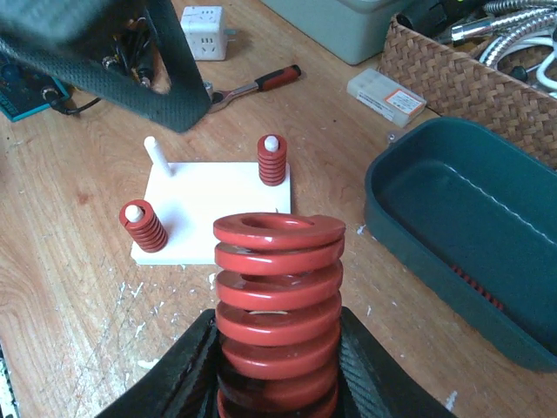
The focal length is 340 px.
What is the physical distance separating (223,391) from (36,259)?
0.356 metres

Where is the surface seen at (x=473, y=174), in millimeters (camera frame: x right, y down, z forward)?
(224, -37, 381)

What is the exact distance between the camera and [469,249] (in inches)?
13.66

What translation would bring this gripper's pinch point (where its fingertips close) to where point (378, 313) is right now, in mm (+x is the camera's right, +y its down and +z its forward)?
(96, 67, 222)

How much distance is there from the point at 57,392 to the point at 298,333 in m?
0.316

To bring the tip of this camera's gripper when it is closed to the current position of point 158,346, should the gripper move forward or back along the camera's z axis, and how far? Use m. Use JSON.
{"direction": "forward", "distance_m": 0.208}

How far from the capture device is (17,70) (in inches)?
16.33

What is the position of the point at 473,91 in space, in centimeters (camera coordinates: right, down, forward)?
(22.9, -13.4, 38.9)

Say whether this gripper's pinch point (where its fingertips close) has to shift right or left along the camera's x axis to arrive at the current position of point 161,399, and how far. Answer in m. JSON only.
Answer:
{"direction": "left", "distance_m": 0.019}

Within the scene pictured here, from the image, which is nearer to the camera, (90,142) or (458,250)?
(458,250)

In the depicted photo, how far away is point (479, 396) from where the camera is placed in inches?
11.07

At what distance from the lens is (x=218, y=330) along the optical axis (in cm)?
8.1

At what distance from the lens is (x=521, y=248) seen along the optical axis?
34.6cm

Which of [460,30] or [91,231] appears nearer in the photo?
[91,231]

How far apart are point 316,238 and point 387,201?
33.3 centimetres

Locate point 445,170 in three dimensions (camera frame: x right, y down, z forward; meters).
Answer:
(0.200, -0.044, 0.397)

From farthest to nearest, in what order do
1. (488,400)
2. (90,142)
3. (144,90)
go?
(90,142)
(488,400)
(144,90)

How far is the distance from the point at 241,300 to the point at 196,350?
1.5cm

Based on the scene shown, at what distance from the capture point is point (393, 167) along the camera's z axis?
0.365m

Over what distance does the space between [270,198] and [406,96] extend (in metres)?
0.237

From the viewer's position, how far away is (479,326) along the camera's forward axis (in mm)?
290

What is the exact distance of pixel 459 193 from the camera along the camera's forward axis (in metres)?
0.382

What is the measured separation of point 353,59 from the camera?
0.485 meters

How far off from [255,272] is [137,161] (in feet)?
1.292

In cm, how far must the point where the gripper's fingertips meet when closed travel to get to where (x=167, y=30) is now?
10.0

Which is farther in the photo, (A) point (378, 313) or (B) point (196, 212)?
(B) point (196, 212)

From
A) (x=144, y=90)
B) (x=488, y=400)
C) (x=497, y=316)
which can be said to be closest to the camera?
(x=144, y=90)
